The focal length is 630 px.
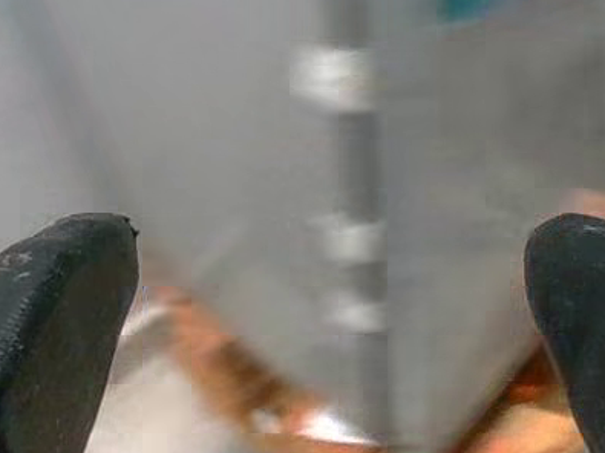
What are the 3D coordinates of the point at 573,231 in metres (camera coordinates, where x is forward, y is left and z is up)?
(0.093, -0.040, -0.001)

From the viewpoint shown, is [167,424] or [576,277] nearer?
[576,277]

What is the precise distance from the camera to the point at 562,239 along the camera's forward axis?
9.4 cm

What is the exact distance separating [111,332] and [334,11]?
23.5cm

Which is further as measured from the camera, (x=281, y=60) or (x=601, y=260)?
(x=281, y=60)

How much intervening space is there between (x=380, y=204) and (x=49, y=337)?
1.047 feet

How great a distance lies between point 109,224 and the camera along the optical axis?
0.312 feet

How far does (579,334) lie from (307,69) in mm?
265

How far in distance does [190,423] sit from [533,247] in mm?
866

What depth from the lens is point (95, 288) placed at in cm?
8.5

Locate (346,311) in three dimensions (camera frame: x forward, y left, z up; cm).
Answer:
(46.9, -3.2, -6.3)

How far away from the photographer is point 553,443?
0.820 metres

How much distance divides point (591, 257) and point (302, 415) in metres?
0.636

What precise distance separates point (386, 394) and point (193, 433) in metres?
0.455

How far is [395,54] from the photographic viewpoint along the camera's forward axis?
1.031 ft

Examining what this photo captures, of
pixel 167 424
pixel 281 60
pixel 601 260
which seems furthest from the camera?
pixel 167 424

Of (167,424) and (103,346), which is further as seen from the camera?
(167,424)

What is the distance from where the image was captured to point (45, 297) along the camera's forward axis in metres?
0.069

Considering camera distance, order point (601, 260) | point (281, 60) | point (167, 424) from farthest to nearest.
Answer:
point (167, 424)
point (281, 60)
point (601, 260)

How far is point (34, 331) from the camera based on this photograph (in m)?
0.065

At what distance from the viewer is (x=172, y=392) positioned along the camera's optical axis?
0.928 metres

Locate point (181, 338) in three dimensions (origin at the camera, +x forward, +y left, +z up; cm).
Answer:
(82.5, 16.0, -14.8)

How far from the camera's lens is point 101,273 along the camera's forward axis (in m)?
0.087
